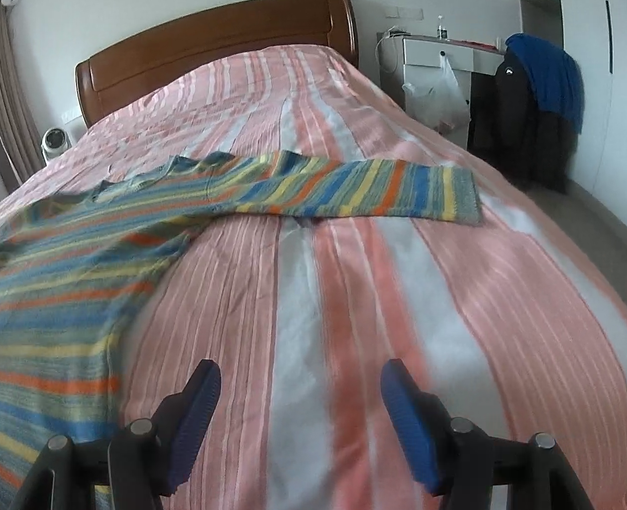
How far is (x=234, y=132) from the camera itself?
0.560m

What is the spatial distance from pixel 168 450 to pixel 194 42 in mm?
1906

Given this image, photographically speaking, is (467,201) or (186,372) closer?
(186,372)

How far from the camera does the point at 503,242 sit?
202 millimetres

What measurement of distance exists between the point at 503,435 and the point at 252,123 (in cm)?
65.0

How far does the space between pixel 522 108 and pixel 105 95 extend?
7.894 feet

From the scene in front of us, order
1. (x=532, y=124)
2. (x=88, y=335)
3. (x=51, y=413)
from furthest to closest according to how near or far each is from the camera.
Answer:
1. (x=532, y=124)
2. (x=88, y=335)
3. (x=51, y=413)

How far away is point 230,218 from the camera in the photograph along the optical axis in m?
0.275

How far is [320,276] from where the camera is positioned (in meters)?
0.201

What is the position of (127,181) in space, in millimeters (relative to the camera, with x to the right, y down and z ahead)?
(-303, -129, 430)

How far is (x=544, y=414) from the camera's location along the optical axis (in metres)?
0.099

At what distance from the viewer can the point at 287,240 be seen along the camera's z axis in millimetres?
237

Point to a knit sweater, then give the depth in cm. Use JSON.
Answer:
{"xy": [61, 288], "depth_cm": 21.3}

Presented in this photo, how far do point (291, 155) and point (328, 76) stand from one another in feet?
3.537

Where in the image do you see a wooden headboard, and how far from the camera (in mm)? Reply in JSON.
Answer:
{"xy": [215, 49], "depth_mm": 1376}

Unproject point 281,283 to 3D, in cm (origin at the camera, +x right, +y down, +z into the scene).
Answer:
(-2.0, 1.8, 19.7)

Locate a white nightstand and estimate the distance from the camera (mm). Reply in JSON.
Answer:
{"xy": [434, 59], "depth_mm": 1223}

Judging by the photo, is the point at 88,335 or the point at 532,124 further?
the point at 532,124

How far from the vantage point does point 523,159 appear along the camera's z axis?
1.369 m

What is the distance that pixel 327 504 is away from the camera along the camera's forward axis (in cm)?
9.1

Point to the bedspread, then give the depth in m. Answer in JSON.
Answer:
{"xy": [345, 342], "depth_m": 0.157}
